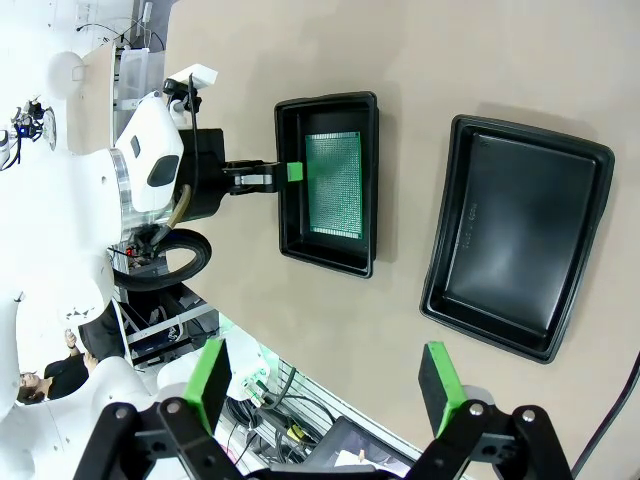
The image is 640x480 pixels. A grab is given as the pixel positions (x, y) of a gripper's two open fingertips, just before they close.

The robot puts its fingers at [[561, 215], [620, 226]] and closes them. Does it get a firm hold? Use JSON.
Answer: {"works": true}

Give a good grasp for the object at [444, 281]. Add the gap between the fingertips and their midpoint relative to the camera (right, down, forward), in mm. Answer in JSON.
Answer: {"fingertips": [[562, 253], [597, 265]], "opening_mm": 34, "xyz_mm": [218, 7, 244]}

